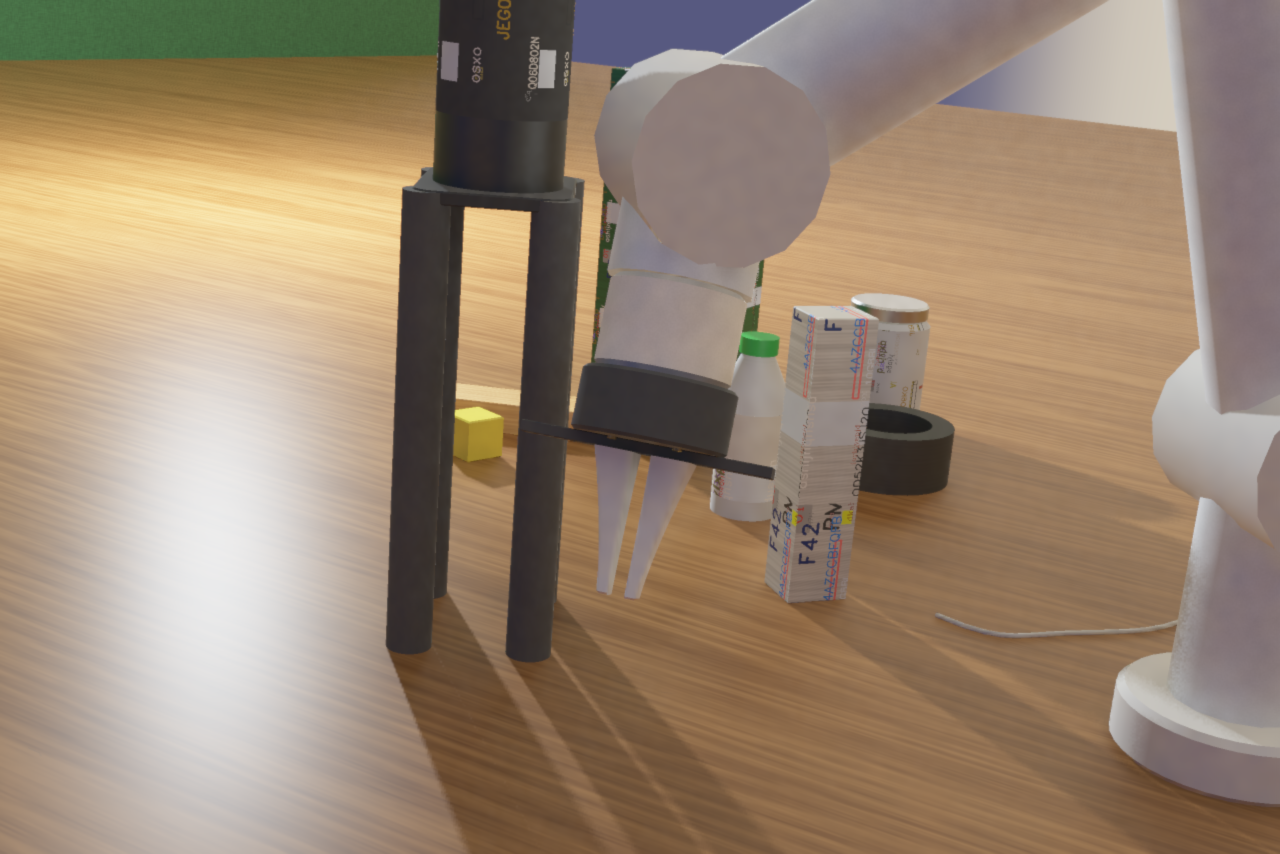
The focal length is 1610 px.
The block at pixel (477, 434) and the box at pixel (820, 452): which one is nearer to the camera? the box
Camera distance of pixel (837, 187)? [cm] 328 centimeters
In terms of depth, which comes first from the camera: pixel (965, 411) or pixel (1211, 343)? pixel (1211, 343)
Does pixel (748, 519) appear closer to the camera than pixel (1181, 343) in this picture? yes
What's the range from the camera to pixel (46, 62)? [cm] 467 centimeters
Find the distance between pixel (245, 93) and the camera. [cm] 424 centimeters
